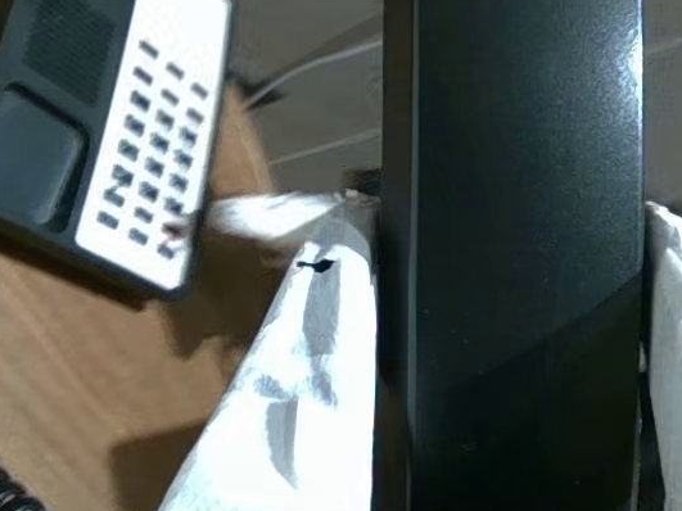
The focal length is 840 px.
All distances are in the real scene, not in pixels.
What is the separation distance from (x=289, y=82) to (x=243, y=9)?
0.670 feet

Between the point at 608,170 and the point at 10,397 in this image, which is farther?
the point at 10,397

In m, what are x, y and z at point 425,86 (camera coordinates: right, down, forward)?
(0.012, -0.024, 0.120)

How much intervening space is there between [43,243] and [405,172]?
0.34 metres

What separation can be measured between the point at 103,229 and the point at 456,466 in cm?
35.8

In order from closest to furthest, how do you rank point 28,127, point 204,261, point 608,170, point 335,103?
point 608,170 < point 28,127 < point 204,261 < point 335,103

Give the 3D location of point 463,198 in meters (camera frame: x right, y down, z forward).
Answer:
(0.018, -0.008, 0.119)

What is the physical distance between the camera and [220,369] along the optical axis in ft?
1.83

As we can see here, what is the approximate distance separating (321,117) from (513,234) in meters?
1.08

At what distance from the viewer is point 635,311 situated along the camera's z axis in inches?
4.63

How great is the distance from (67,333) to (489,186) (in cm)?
38.0

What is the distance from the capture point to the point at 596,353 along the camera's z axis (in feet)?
0.39

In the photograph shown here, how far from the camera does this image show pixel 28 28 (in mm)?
414

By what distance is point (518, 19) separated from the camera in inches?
4.73

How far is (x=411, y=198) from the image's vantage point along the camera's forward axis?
0.391 ft

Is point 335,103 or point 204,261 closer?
point 204,261

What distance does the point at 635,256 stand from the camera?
118mm

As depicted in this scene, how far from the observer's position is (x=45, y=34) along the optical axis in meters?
0.42

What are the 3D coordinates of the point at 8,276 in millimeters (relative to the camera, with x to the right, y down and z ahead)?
(-162, 11, 431)

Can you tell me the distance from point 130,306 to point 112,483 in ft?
0.33

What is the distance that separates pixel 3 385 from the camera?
42.0 centimetres

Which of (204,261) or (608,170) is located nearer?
(608,170)

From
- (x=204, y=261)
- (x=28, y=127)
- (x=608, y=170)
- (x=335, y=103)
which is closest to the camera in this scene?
(x=608, y=170)
